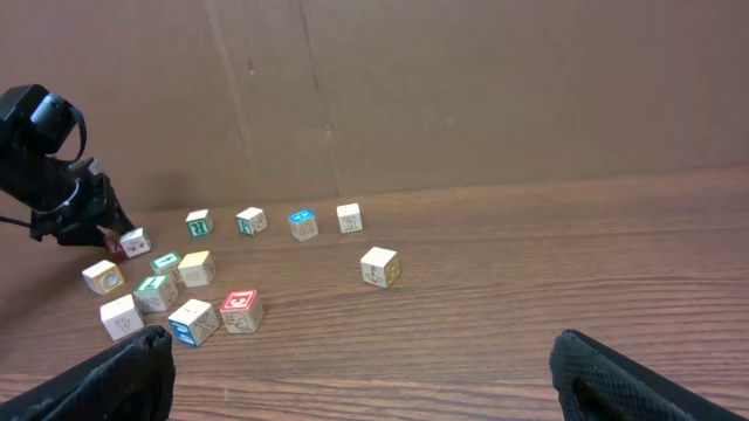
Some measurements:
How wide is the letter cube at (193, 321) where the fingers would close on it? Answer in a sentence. It measures about 4 cm.
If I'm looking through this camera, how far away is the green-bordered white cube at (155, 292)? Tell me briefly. 42 cm, roughly.
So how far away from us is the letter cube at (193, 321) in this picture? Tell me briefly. Looks like 36 cm.
